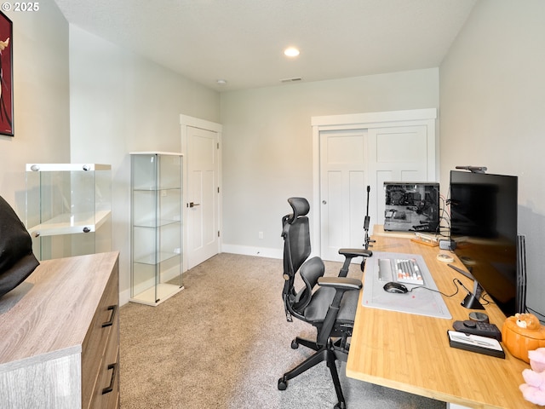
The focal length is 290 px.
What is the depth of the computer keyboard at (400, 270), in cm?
165.1
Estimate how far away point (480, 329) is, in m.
1.023
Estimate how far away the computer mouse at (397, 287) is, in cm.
137.6
